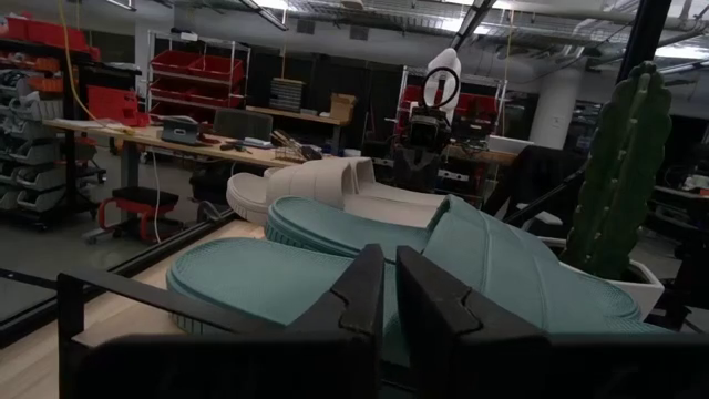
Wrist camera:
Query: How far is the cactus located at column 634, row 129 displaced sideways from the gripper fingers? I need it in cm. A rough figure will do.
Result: right: 29 centimeters
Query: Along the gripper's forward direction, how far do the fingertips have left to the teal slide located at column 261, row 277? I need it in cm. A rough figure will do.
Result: approx. 6 centimeters
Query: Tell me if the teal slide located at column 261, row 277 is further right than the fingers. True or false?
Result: false
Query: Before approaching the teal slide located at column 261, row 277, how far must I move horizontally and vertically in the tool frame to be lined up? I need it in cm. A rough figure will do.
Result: left: 6 centimeters, down: 4 centimeters
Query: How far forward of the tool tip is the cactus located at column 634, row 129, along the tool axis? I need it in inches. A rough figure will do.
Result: approx. 11 inches
